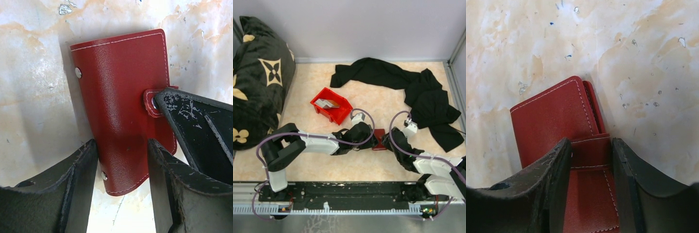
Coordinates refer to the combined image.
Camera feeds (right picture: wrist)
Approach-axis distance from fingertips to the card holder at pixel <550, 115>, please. 2.5 cm.
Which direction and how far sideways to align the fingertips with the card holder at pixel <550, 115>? 3.2 cm to the left.
